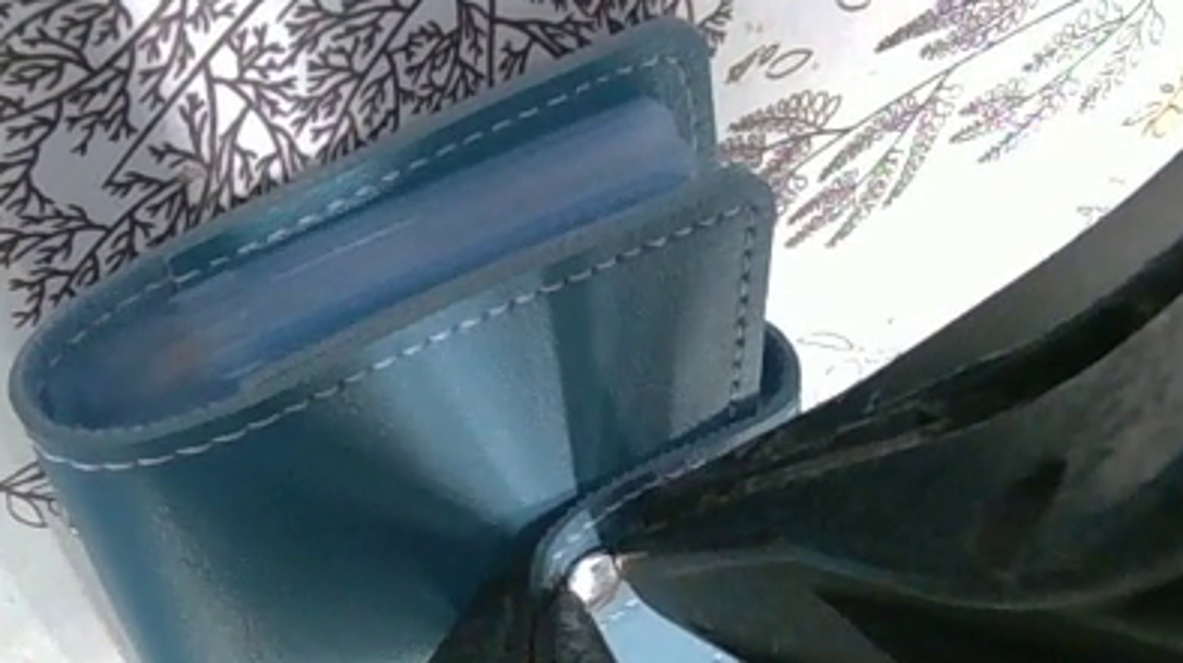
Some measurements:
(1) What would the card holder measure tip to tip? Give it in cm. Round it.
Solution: around 7 centimeters
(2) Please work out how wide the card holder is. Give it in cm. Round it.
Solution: I'd put it at 4 centimeters.
